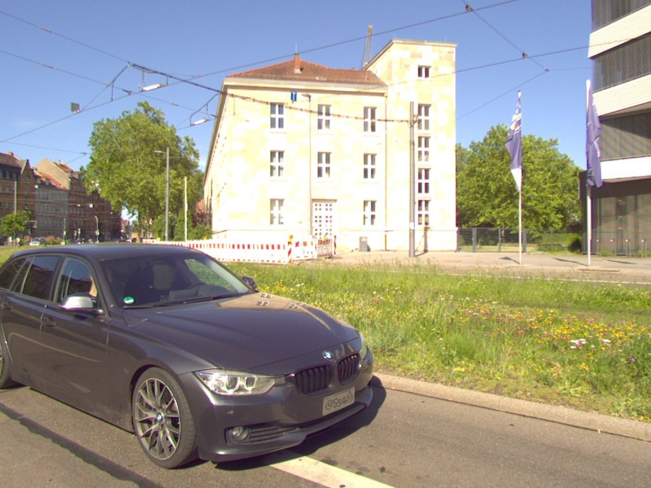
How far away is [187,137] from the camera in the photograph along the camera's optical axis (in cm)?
6580

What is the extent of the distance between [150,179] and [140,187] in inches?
194

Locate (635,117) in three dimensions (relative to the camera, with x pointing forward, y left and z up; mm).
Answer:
(32052, -17686, 7079)

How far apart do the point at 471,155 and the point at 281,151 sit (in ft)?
115

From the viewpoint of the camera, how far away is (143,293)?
5.27m

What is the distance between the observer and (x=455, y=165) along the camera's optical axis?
4130 cm

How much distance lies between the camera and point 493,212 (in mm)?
65204

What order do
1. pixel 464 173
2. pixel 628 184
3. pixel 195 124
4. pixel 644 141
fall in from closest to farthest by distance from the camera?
pixel 195 124 < pixel 644 141 < pixel 628 184 < pixel 464 173

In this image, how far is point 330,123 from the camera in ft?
133

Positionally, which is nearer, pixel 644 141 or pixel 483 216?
pixel 644 141

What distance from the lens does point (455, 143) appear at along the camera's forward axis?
4129cm

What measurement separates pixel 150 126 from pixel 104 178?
29.1 feet

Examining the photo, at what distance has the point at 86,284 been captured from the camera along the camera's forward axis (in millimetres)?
4805

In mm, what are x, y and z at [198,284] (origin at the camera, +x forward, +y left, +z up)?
(5112, 1229, -379)

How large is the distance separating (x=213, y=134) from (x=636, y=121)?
37787mm

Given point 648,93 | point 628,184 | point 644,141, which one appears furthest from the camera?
point 628,184

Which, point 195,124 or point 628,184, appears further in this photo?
point 628,184

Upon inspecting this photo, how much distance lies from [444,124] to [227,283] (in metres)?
38.3

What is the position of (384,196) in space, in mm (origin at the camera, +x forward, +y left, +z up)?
(41443, -4467, 3539)

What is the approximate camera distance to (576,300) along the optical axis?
33.8 ft

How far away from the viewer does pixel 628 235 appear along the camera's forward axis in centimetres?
3500

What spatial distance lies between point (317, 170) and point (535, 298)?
3158cm
